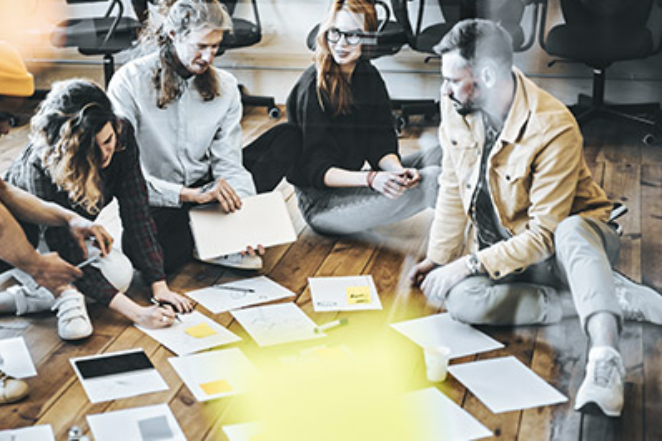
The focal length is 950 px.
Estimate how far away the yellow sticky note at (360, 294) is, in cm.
277.9
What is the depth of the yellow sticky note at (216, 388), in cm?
239.1
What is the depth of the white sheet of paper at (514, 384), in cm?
237.9
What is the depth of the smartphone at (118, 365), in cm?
245.9
